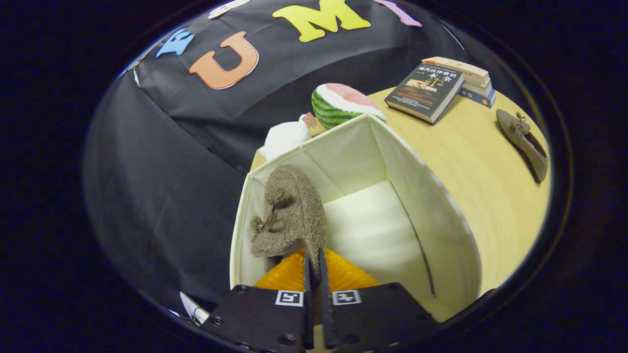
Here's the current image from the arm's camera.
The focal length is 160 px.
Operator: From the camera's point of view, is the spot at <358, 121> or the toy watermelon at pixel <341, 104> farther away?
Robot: The toy watermelon at pixel <341, 104>
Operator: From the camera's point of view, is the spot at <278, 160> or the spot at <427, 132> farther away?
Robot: The spot at <427, 132>
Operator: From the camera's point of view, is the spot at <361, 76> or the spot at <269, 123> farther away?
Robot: The spot at <269, 123>
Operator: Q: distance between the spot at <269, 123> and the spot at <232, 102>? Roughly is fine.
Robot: 228 mm
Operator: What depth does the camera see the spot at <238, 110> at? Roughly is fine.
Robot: 600 mm
